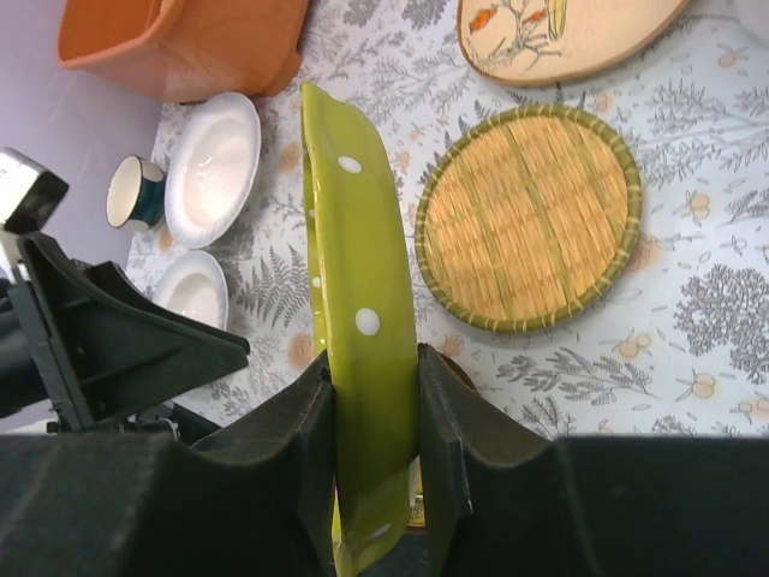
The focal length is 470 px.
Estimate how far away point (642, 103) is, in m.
0.337
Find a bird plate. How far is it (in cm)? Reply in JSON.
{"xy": [524, 42], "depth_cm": 39.3}
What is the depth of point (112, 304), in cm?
23.6
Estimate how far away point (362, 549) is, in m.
0.122
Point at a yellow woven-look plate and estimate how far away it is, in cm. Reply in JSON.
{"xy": [530, 210], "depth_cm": 36.7}
